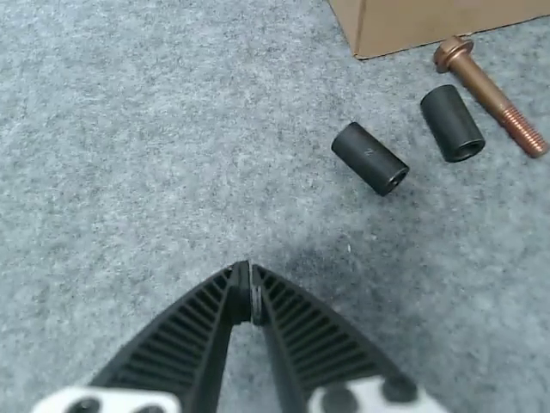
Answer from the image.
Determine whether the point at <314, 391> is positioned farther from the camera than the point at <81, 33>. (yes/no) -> no
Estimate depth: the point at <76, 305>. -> approx. 0.172 meters
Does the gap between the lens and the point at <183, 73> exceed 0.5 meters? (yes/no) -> no
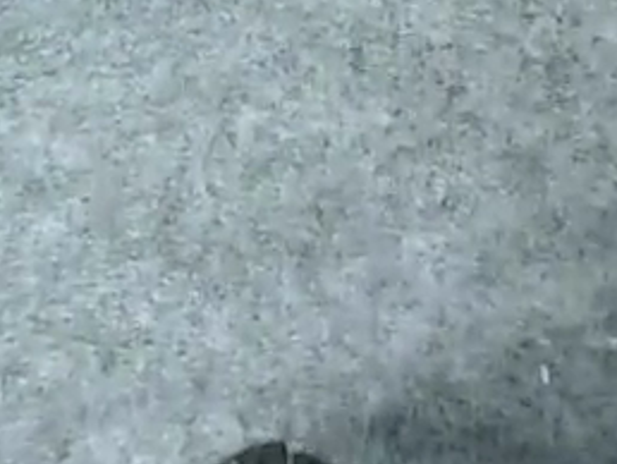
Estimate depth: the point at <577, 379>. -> approx. 0.172 meters
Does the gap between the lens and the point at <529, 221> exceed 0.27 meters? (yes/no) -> no
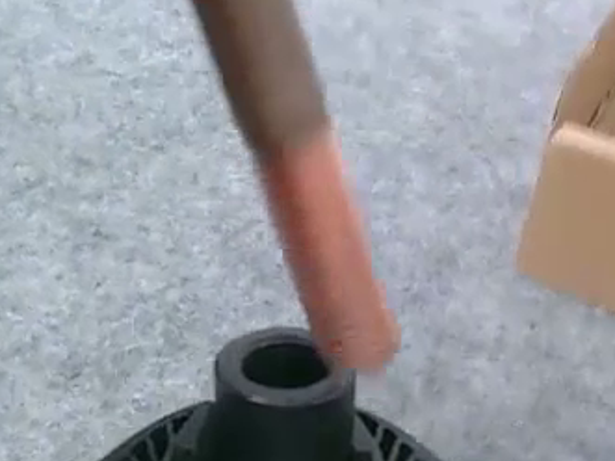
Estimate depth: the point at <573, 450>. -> approx. 0.266 meters
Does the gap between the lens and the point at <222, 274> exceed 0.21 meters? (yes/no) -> yes
